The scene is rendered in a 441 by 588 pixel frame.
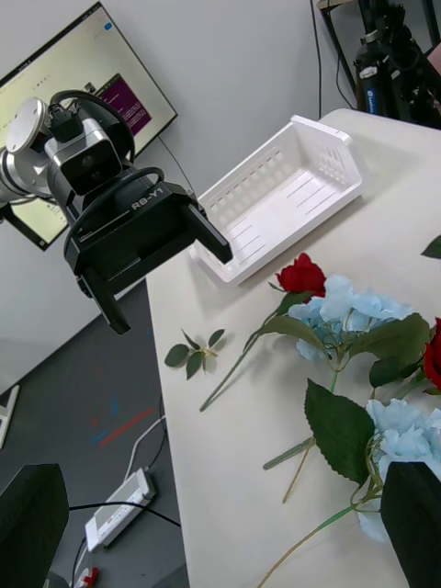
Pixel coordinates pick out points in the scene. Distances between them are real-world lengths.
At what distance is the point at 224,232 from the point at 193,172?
161.5cm

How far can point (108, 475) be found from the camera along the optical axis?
1758 mm

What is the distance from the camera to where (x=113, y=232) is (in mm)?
286

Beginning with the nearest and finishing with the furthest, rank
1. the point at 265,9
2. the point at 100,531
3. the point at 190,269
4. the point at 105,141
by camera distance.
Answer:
1. the point at 105,141
2. the point at 190,269
3. the point at 100,531
4. the point at 265,9

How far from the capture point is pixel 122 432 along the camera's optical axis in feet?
6.207

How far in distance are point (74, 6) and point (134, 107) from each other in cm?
53.7

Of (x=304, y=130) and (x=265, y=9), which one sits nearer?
(x=304, y=130)

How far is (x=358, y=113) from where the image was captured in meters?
0.926

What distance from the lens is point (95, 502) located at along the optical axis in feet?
5.595

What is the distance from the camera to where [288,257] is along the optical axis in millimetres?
733

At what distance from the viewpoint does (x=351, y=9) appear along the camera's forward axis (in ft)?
7.110

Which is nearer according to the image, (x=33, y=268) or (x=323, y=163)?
(x=323, y=163)

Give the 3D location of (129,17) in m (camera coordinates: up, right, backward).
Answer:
(1.470, -0.459, -1.891)

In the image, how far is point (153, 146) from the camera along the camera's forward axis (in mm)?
2239

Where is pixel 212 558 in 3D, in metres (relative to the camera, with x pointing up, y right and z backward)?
(-0.334, -0.004, -0.454)

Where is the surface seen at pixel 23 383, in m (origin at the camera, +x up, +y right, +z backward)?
(-0.745, -1.619, -3.018)

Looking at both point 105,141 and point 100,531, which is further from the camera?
point 100,531

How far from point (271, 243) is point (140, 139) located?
160.3 cm

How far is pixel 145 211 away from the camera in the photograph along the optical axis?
0.941 ft

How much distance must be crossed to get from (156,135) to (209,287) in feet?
5.295

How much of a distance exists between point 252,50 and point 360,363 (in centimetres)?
226.0

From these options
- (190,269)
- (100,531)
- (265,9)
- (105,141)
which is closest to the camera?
(105,141)

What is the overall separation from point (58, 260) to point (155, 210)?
2468 mm
